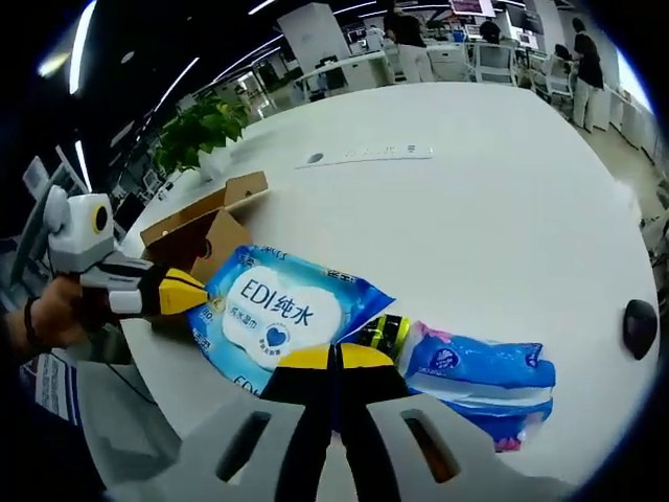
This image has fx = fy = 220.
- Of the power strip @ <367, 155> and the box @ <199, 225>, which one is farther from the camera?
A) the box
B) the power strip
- B) the power strip
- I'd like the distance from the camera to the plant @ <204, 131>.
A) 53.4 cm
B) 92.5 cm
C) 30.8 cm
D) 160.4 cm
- A) 53.4 cm
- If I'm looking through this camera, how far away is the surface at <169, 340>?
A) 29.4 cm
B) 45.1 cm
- A) 29.4 cm
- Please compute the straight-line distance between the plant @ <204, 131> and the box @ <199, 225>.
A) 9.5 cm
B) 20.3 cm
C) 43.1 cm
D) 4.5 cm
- C) 43.1 cm
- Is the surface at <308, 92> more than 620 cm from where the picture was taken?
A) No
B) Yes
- A) No
